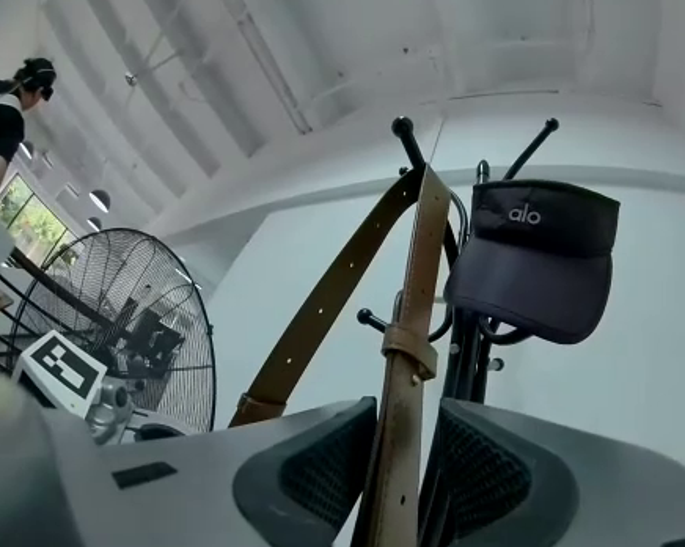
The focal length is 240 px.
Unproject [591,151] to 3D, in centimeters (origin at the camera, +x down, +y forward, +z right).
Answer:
(-51.1, 55.4, 93.5)

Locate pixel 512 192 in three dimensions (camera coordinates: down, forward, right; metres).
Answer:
(-0.070, 0.158, 0.136)

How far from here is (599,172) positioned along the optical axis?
0.51 metres

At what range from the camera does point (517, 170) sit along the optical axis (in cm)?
30.3

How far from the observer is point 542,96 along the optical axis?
3.095 ft

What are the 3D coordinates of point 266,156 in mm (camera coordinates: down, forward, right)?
(-1291, 2573, -887)

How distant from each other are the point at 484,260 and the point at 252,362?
2.773 ft

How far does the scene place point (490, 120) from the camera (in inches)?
39.20

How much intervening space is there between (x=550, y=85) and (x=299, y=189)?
5.828 feet

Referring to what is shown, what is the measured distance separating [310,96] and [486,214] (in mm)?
2446

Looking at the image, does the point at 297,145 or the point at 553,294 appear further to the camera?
the point at 297,145

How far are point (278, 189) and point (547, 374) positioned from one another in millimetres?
1708

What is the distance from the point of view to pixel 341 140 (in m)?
1.70

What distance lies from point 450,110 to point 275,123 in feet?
6.70

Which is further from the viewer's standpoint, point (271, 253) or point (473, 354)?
point (271, 253)

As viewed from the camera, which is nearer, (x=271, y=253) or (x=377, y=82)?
(x=271, y=253)

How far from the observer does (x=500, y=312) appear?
14.0cm

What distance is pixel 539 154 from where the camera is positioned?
672 millimetres

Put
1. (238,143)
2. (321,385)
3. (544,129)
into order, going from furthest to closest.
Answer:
(238,143)
(321,385)
(544,129)

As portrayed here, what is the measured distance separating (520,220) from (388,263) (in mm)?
619

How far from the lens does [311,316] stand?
0.17 m

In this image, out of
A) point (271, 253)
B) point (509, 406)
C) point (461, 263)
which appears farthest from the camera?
point (271, 253)

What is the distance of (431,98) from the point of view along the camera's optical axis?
1.50 metres
